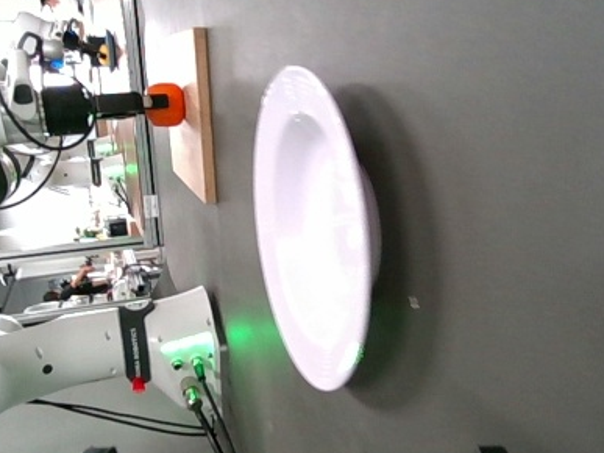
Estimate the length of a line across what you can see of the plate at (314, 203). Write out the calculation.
Real span ≈ 20.3 cm
Edges: (301, 68), (333, 390)
Apparent span = √((333 - 301)² + (390 - 68)²) = 324 px
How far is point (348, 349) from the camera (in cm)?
35.7
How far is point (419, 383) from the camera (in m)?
0.354
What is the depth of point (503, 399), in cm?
28.0
